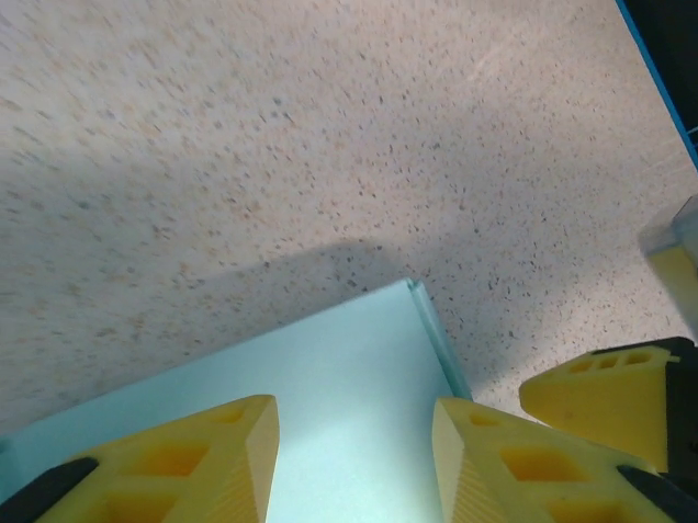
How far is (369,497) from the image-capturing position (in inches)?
6.23

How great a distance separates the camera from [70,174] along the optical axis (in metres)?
0.17

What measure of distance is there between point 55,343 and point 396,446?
13.1cm

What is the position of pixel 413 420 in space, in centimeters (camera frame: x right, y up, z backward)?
(2.6, -6.3, -17.0)

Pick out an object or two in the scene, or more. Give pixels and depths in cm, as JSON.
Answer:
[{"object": "blue panel", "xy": [328, 383], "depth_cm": 16.6}]

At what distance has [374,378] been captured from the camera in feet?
0.56

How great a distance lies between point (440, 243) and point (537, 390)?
9.8 cm

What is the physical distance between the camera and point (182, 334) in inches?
6.77

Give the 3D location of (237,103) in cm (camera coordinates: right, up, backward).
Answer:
(-5.7, 8.1, -21.7)

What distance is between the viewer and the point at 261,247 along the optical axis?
0.656ft

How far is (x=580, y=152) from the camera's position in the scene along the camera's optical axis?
14.45 inches

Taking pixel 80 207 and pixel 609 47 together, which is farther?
pixel 609 47

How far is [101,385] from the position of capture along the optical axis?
15.4 centimetres

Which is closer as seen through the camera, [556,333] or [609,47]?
[556,333]

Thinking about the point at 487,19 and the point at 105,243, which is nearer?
the point at 105,243

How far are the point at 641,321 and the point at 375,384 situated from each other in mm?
275

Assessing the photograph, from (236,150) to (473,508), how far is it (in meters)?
0.19

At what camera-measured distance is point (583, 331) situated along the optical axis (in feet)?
0.97
